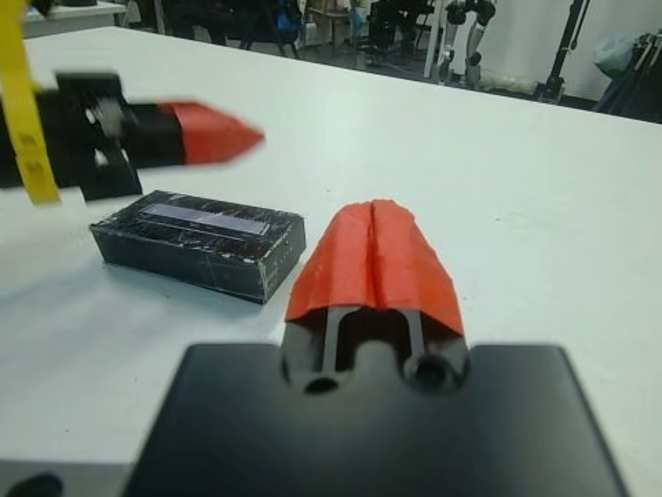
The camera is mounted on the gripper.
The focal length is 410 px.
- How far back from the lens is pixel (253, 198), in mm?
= 341
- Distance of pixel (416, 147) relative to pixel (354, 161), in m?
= 0.082
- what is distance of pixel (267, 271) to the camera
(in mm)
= 233
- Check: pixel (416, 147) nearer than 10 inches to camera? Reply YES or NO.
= NO
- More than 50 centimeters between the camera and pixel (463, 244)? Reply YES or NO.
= NO
